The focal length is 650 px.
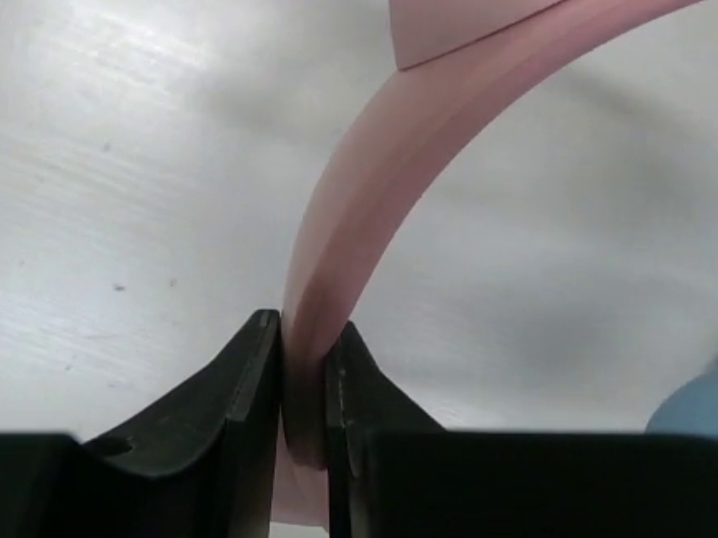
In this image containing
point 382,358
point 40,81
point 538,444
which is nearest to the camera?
point 538,444

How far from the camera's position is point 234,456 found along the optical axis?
0.270 feet

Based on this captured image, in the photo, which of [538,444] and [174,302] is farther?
[174,302]

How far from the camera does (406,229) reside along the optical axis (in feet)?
1.132

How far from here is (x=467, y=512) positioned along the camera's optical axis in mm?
33

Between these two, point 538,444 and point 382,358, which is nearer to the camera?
point 538,444

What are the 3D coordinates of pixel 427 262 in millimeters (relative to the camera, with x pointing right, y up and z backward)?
(36, 4, -352)

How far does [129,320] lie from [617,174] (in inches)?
10.75

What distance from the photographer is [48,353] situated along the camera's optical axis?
324 mm

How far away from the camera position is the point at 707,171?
372mm

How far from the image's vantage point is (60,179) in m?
0.305

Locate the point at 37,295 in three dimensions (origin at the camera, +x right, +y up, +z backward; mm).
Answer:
(-160, -13, -315)

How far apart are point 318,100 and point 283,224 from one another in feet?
0.212

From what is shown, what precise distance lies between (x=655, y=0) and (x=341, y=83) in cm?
24.0

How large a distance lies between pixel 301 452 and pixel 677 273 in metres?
0.322

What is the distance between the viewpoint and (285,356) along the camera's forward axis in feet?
0.413

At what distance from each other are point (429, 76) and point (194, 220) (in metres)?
0.236

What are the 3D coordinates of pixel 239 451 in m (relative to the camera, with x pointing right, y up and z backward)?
(-0.016, -0.024, -0.085)

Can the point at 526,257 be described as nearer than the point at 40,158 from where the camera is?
No

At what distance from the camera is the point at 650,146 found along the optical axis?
1.187 ft

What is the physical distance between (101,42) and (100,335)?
0.144m

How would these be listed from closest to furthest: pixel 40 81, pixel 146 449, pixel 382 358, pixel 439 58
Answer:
1. pixel 146 449
2. pixel 439 58
3. pixel 40 81
4. pixel 382 358

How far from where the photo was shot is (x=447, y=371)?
37.0 centimetres
